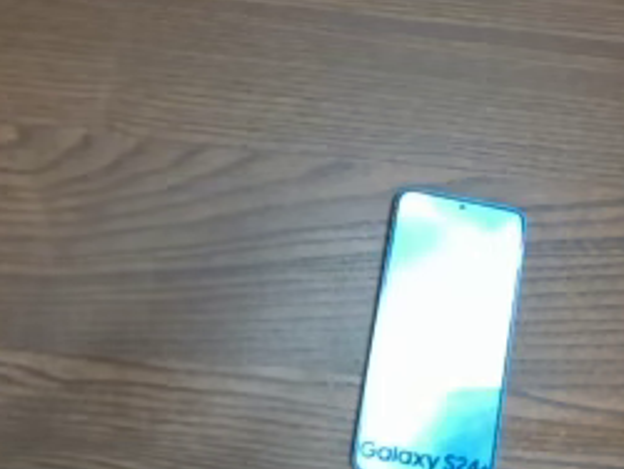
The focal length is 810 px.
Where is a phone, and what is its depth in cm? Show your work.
Position in the image: (430, 422)
Opposite edges: (372, 330), (507, 353)
Size in the image = sqrt((507 - 372)**2 + (353 - 330)**2) = 137 px
Actual size ~ 7.6 cm
Distance from the camera = focal length * actual size / size in the image = 810 * 7.6 / 137 = 44.9 cm
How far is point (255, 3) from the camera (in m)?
0.476
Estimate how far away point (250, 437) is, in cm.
43.0
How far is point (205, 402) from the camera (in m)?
0.431
